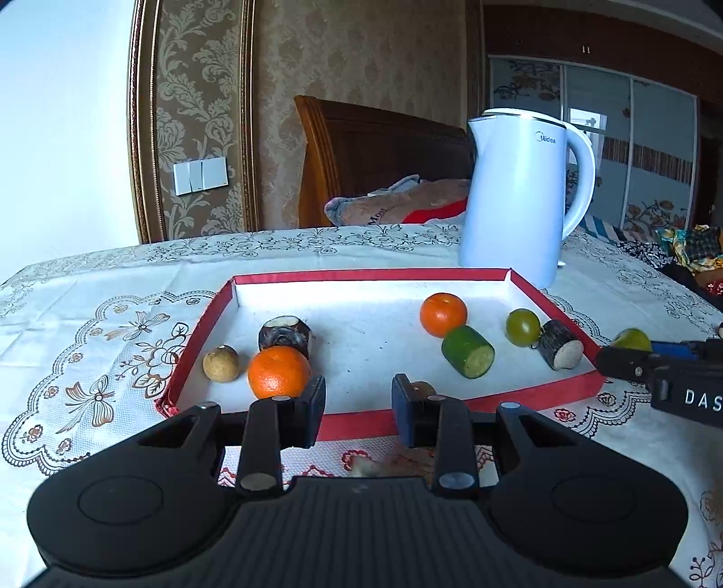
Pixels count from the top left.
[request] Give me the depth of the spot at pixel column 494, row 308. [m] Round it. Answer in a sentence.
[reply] The depth is 0.35 metres.
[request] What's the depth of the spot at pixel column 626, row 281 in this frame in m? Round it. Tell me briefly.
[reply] Around 0.45 metres.
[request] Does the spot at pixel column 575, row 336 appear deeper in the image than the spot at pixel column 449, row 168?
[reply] Nope.
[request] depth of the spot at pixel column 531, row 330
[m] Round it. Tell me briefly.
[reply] About 0.27 metres.
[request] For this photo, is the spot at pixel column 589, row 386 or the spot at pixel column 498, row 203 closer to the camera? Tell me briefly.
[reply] The spot at pixel column 589, row 386, it seems.
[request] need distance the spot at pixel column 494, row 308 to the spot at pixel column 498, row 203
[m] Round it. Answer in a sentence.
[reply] My estimate is 0.14 metres.
